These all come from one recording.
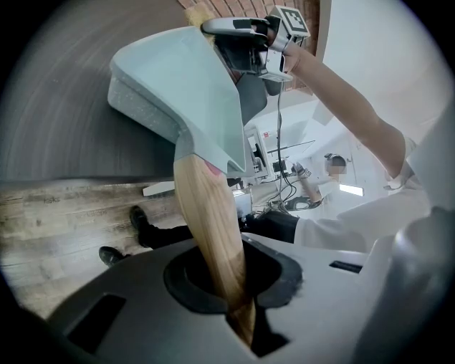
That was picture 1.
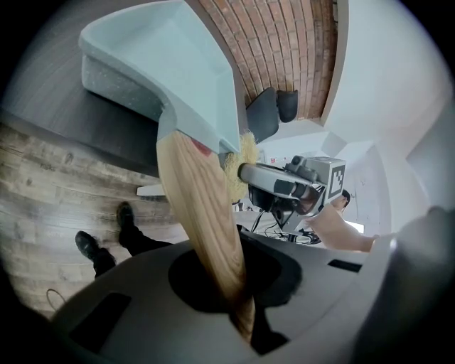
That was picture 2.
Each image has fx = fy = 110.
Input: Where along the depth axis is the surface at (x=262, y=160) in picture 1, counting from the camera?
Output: About 1.080 m.
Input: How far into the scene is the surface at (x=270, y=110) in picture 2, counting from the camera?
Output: About 0.717 m.
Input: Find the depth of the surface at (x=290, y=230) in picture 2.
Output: About 0.170 m.
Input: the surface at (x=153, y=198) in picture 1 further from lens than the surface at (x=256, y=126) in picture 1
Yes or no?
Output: No.
